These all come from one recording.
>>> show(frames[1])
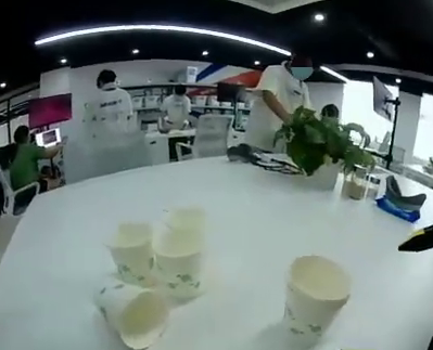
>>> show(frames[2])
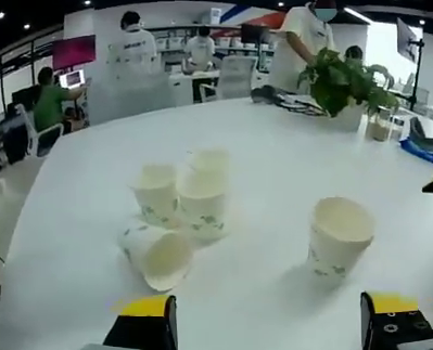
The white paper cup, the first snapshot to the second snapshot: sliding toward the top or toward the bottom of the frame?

toward the top

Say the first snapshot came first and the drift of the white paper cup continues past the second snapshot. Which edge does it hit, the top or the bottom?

the top

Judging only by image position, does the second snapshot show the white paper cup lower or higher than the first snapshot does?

higher

